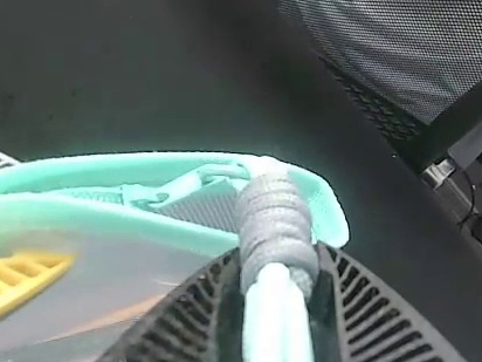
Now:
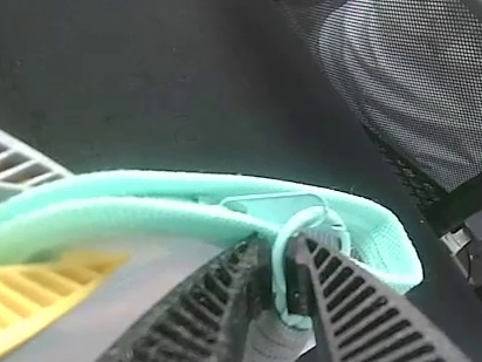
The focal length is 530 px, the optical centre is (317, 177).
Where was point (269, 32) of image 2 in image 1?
out of view
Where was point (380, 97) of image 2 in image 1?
[360, 39]
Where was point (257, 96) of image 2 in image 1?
[234, 52]
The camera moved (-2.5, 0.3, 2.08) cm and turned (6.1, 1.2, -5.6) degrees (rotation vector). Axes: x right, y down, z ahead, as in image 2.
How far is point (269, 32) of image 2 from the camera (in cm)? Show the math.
Match in image 1: out of view, so can't triangulate
Depth ≈ 55.1 cm
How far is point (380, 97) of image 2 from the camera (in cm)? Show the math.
Match in image 1: (360, 39)
Lens distortion: small
Corrected for the turn = (360, 39) rotated by (-6.1, -1.2, 5.6) degrees = (358, 102)
Shift in x = 358 - 380 = -22 px
Pixels from centre = 358 - 317 = 41 px
Depth = (focal length × move right - pixels from centre × move ahead) / shift = (530 × (-2.5) - 41 × 2.08) / (-22) = (-1325 - 85.28) / (-22) = -1410.28 / (-22) = 64.1 cm
